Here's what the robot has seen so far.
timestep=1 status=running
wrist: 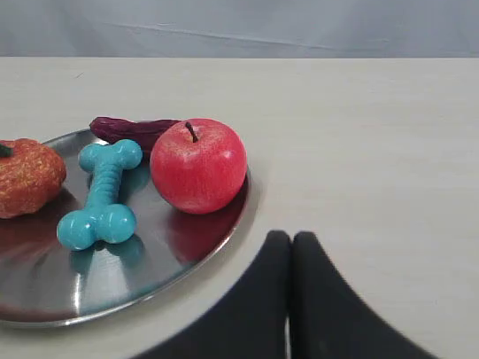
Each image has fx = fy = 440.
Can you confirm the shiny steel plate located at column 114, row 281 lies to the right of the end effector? no
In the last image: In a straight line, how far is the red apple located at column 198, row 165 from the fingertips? I estimate 241 mm.
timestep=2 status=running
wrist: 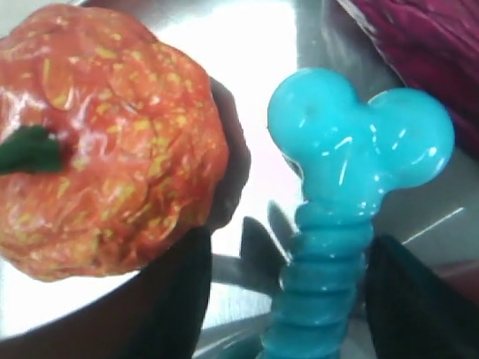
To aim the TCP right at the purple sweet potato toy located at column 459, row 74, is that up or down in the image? I'd say up.
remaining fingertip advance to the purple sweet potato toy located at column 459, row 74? 27 mm.
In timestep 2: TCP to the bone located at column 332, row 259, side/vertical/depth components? The move is 13 mm right, 1 mm up and 6 mm forward.
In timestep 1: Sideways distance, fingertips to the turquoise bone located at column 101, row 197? 154 mm left, roughly.
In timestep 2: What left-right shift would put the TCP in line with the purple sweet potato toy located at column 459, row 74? Best guess: 51 mm right.
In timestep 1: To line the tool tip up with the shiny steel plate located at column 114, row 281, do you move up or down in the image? Down, toward the shiny steel plate located at column 114, row 281.
